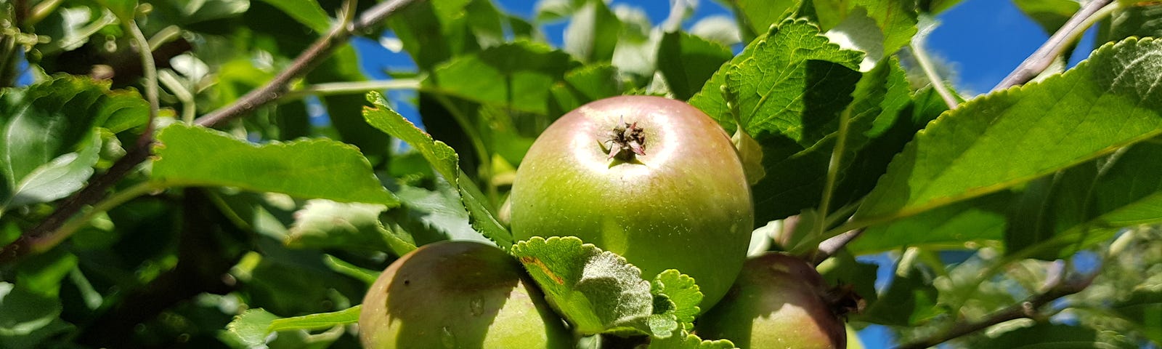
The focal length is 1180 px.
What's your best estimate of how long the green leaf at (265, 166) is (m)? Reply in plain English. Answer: The physical length of the green leaf at (265, 166) comes to roughly 0.076 m.
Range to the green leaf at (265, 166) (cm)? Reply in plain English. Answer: The z-distance from the camera to the green leaf at (265, 166) is 36.5 cm.
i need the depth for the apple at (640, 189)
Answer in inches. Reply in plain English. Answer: The camera sees the apple at (640, 189) at a depth of 11.4 in.
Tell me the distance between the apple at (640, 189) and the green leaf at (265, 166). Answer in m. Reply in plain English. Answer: Going straight from the apple at (640, 189) to the green leaf at (265, 166) covers 0.135 m.
